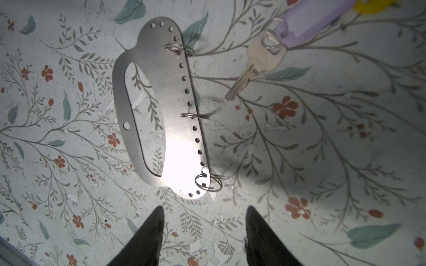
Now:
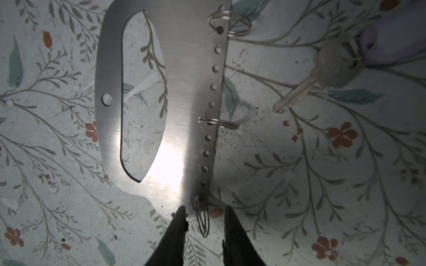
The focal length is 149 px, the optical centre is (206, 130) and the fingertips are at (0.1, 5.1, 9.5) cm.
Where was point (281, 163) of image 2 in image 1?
[242, 139]
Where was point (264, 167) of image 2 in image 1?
[229, 145]
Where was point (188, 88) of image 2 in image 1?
[172, 98]
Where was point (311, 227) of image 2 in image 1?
[280, 190]
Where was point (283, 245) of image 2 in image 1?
[260, 208]
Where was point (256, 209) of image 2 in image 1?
[231, 180]
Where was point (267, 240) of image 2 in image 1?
[246, 205]
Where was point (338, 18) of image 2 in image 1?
[257, 20]
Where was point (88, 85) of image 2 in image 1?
[106, 109]
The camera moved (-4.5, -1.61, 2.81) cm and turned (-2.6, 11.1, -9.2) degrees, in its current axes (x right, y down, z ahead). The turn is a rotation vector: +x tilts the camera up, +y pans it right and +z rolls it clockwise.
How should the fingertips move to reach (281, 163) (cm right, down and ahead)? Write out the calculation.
Match in image 1: (242, 139)
Lens distortion: small
With the camera's turn undone = (242, 139) rotated by (2.6, -11.1, 9.2) degrees = (211, 135)
Disparity in x = 211 - 281 = -70 px
Pixels from centre = 211 - 206 = 5 px
Depth = (focal length * move right - pixels from centre * move ahead) / disparity = (149 * (-4.5) - 5 * 2.81) / (-70) = (-670.5 - 14.05) / (-70) = -684.55 / (-70) = 9.8 cm
Right of the camera ~ 4.9 cm
Down from the camera ~ 2.0 cm
From the fingertips = (right, down, depth) - fingertips = (4.9, 2.0, 9.8) - (0.1, 5.1, 9.5) = (4.8, -3.1, 0.3) cm
Would the fingertips close on that exact spot? no
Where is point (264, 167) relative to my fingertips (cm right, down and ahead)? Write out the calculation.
Match in image 1: (229, 145)
Lens distortion: small
With the camera's turn undone = (229, 145) rotated by (2.6, -11.1, 9.2) degrees = (198, 139)
Disparity in x = 198 - 264 = -66 px
Pixels from centre = 198 - 206 = -8 px
Depth = (focal length * move right - pixels from centre * move ahead) / disparity = (149 * (-4.5) - (-8) * 2.81) / (-66) = (-670.5 - (-22.48)) / (-66) = -648.02 / (-66) = 9.8 cm
Right of the camera = (x - centre x) * depth / focal length = (264 - 206) * 9.8 / 149 = 3.8 cm
Down from the camera = (y - centre y) * depth / focal length = (167 - 130) * 9.8 / 149 = 2.4 cm
From the fingertips = (right, down, depth) - fingertips = (3.8, 2.4, 9.8) - (0.1, 5.1, 9.5) = (3.7, -2.7, 0.3) cm
Would the fingertips close on that exact spot? no
